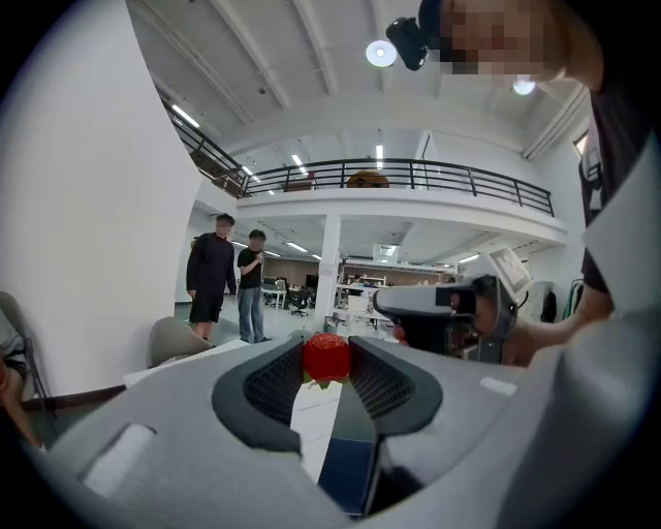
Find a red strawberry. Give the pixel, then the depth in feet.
column 326, row 358, 0.3 feet
